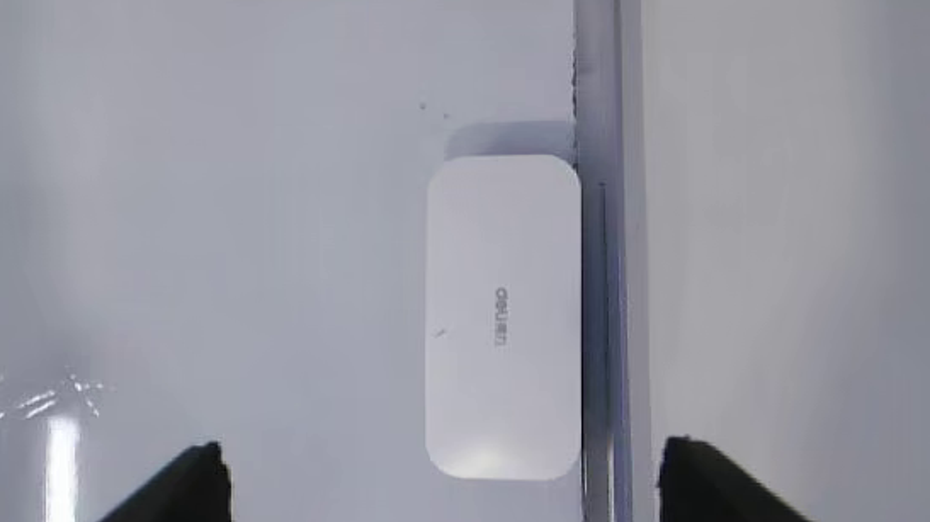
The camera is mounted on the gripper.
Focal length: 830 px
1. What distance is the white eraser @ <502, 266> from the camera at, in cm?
It's 36.2 cm away.
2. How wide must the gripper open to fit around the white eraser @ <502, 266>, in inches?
2.6 in
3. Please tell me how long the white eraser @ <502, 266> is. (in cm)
13.9 cm.
